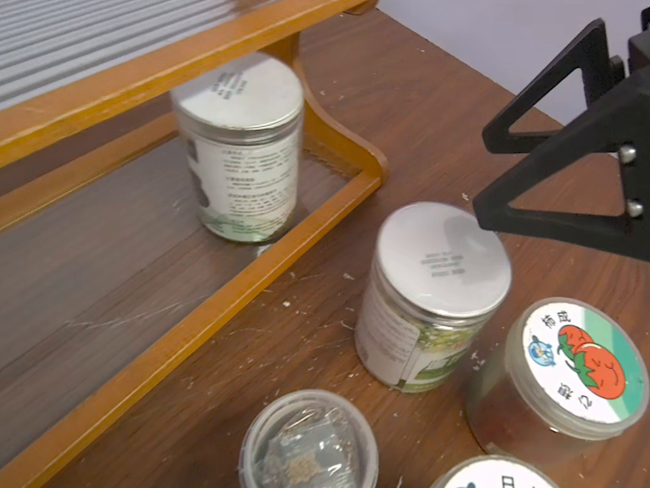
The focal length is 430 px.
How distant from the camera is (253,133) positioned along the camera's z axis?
281 mm

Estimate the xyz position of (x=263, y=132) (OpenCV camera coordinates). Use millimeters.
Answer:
(-36, -63, 283)

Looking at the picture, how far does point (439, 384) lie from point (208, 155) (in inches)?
8.67

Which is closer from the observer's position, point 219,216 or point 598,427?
point 598,427

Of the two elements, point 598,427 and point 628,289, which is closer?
point 598,427

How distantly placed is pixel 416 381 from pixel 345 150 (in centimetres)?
22.3

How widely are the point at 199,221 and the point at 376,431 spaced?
213 mm

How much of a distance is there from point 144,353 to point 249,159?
0.135 m

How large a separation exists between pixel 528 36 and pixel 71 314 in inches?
23.76

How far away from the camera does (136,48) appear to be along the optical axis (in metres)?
0.242

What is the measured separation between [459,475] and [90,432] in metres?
0.207

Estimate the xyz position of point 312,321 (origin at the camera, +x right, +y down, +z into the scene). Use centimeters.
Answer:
(-0.8, 5.8, 33.2)

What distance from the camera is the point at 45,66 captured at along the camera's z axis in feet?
0.739

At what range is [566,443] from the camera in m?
0.224

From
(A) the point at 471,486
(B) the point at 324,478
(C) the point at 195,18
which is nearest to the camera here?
(A) the point at 471,486

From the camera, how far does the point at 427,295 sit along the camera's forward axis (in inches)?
9.32

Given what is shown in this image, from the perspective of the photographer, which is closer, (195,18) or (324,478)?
(324,478)

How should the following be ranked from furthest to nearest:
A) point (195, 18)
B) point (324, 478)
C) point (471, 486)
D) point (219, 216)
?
point (219, 216), point (195, 18), point (324, 478), point (471, 486)

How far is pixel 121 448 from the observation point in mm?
266

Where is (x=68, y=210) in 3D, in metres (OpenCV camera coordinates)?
(-0.201, -0.022, 0.373)

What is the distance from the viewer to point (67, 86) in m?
0.215

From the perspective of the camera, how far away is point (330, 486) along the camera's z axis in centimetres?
20.5

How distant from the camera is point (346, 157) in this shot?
426 millimetres
